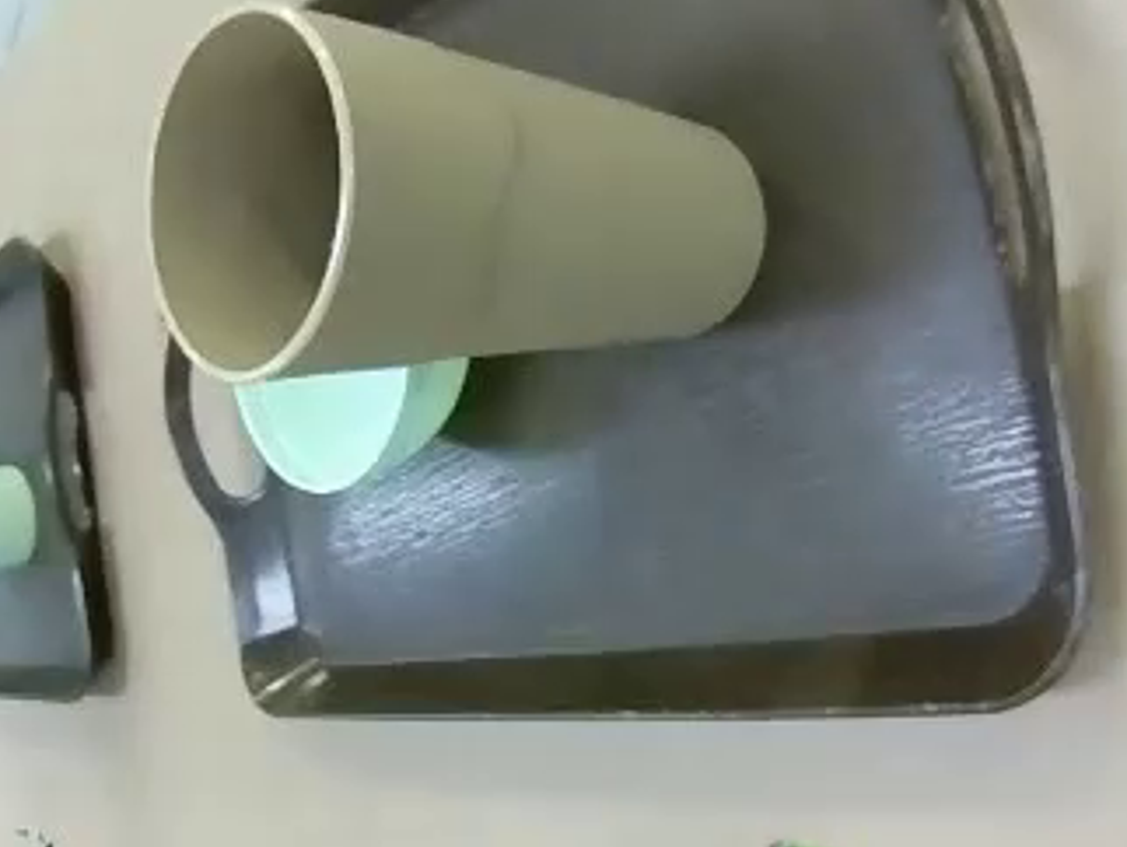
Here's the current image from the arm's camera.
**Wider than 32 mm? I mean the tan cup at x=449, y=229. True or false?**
True.

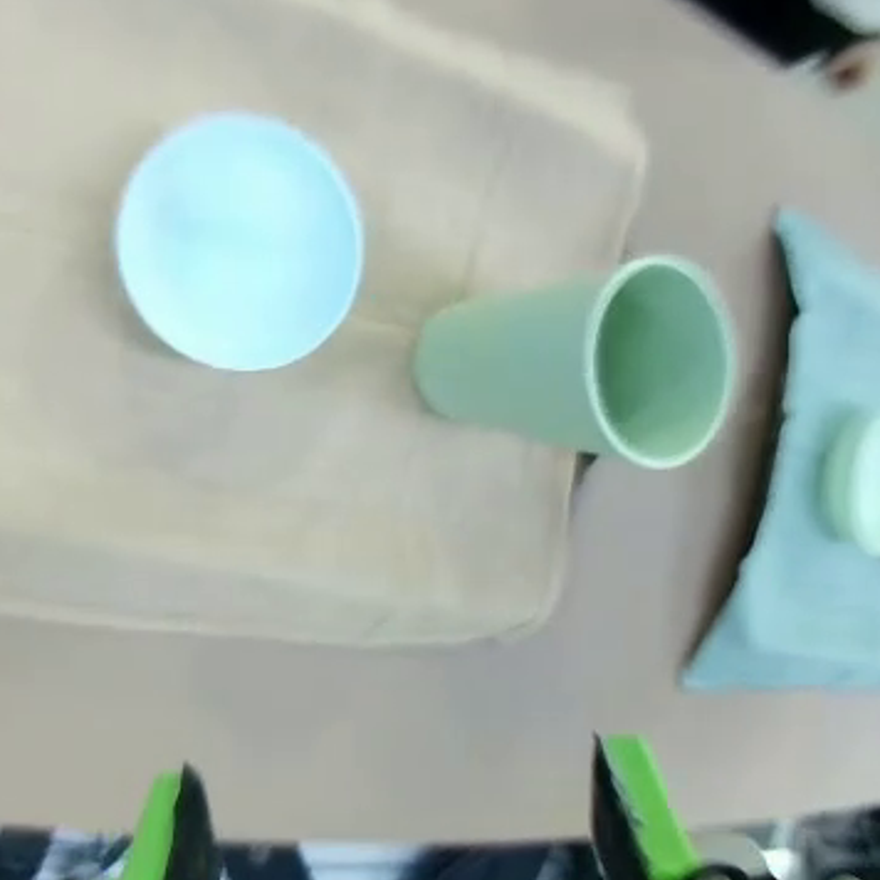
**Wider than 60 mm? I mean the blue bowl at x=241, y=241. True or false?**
True.

